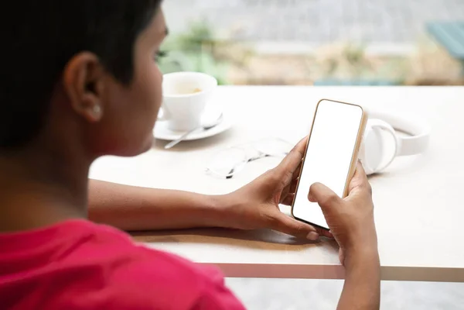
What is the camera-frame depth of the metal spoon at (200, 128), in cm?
95.1
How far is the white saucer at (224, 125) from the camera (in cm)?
94.7
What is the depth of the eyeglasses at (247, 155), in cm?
87.4
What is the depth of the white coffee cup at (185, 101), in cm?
95.1
